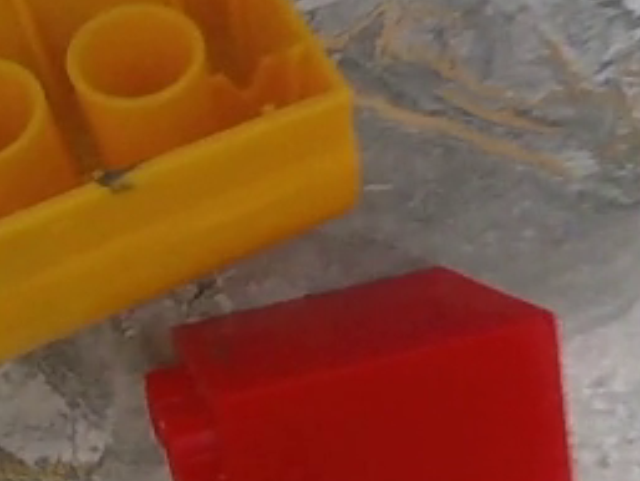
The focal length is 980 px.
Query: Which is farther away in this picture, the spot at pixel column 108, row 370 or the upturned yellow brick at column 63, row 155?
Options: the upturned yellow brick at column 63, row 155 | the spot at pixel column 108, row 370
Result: the spot at pixel column 108, row 370
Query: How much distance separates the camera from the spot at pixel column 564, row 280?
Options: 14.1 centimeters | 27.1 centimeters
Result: 14.1 centimeters
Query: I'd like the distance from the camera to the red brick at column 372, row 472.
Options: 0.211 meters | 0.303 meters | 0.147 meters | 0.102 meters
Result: 0.102 meters
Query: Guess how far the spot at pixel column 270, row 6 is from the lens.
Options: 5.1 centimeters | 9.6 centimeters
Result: 9.6 centimeters
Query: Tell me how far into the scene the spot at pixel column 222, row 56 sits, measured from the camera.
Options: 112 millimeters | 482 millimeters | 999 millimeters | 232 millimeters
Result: 112 millimeters
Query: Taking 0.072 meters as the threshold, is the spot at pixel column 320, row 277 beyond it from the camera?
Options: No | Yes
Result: Yes
